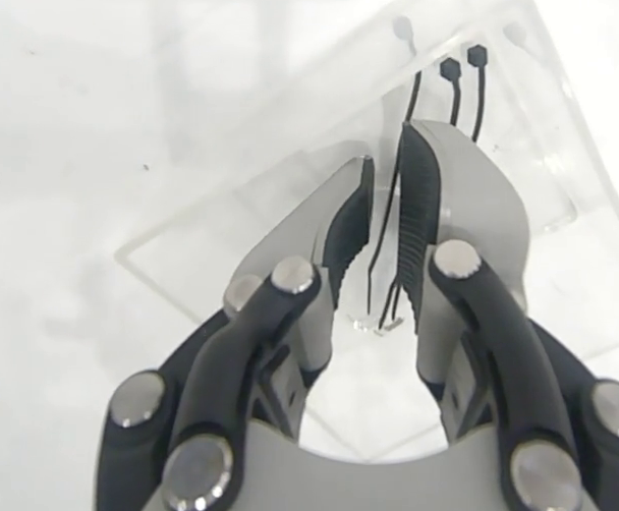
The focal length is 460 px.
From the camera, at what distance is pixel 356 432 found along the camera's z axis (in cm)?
20.9

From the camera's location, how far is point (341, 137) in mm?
123

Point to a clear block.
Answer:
(604, 220)

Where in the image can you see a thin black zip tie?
(392, 207)

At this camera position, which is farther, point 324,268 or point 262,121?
point 262,121

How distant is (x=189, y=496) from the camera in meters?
0.065

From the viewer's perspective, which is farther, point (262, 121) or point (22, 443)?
point (22, 443)

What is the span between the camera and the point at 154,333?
17.2 centimetres

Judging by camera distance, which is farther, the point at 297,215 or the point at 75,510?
the point at 75,510

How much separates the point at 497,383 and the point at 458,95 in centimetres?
7.5

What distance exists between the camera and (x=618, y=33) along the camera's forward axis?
0.099 metres

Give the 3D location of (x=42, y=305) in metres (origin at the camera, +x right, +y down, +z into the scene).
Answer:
(-0.083, 0.012, 0.165)

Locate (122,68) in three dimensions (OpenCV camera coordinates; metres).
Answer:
(-0.046, -0.048, 0.113)

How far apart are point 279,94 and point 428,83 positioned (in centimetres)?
4.0

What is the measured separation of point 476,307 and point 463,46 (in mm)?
68

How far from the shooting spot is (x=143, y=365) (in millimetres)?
183

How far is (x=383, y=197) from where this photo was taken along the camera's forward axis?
13.4cm

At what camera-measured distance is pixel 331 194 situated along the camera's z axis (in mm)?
107
